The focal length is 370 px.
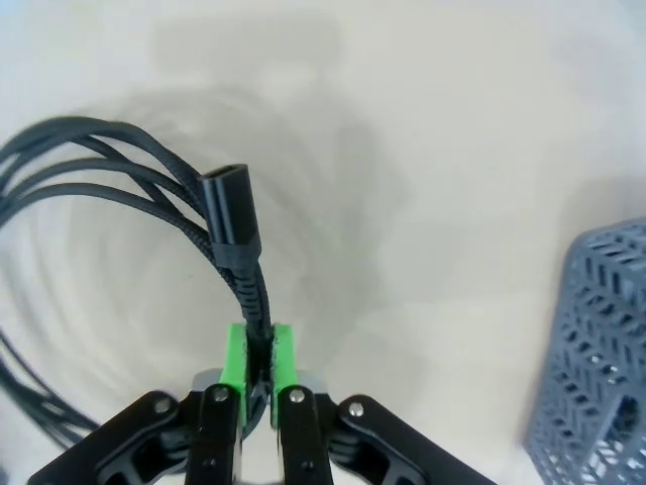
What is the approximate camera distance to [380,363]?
7.85 inches

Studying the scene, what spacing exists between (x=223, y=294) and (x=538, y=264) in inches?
6.97

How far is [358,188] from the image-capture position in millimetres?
164

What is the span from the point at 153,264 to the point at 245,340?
7.0 cm

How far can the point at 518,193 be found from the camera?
6.89 inches

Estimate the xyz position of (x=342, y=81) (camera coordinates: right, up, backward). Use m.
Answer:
(0.008, 0.073, -0.146)

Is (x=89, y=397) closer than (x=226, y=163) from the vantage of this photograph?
No

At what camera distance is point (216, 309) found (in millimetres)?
176

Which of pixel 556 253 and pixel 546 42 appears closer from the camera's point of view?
pixel 546 42

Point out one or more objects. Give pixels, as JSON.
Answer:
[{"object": "cable", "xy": [240, 265]}]

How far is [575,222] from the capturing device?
18.7 cm

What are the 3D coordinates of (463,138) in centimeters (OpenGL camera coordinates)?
(6.7, 5.4, -16.1)

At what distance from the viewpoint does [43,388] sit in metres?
0.178

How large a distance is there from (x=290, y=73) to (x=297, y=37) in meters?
0.016

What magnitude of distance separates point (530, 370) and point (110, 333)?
0.270 meters

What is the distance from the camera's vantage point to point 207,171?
152mm

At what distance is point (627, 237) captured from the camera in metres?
0.167

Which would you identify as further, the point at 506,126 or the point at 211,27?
the point at 506,126
